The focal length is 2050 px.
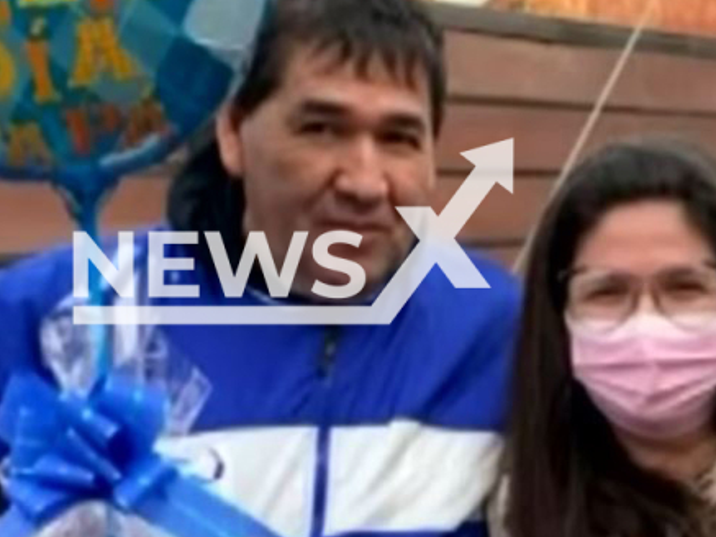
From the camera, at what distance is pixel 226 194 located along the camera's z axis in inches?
90.7

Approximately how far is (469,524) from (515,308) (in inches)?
11.2

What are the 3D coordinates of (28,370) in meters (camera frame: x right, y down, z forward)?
(-0.33, 0.10, 2.08)

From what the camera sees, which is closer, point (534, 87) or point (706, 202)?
point (706, 202)

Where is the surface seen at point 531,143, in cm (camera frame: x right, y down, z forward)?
(60, -43, 707)

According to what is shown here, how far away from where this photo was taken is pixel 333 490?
213 cm

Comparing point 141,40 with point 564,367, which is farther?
point 564,367

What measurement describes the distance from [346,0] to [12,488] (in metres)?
0.69

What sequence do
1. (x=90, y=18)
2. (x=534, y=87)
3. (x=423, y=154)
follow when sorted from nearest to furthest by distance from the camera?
(x=90, y=18) < (x=423, y=154) < (x=534, y=87)

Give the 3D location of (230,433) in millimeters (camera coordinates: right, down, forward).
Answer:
(-133, 172, 2139)

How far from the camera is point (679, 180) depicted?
2148 millimetres

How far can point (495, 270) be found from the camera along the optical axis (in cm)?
247

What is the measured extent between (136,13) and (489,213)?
4.85 m

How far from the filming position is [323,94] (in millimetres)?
2145

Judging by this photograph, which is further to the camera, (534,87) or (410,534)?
(534,87)

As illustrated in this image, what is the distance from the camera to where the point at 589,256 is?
2167 mm

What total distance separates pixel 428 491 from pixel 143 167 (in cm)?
46

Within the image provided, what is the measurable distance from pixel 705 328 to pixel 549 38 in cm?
511

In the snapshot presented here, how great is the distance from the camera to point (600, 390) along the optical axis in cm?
223

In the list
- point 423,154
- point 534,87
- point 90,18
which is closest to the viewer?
point 90,18

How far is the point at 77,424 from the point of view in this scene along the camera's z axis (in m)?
1.83

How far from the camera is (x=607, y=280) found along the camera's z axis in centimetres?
217

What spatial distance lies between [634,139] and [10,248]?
9.10ft
